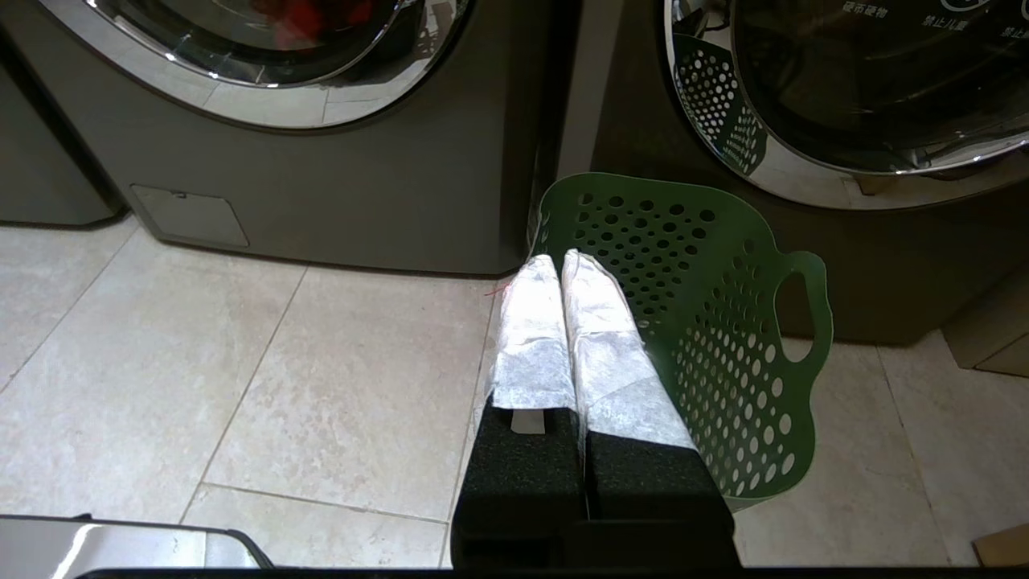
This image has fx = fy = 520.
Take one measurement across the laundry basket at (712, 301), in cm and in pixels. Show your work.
Real size ≈ 36.0 cm
Endpoints: (614, 175), (814, 432)
Apparent size = √((814 − 614)² + (432 − 175)²) = 326 px
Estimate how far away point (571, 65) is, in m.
0.612
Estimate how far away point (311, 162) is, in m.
0.744
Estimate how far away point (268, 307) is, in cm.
88.2
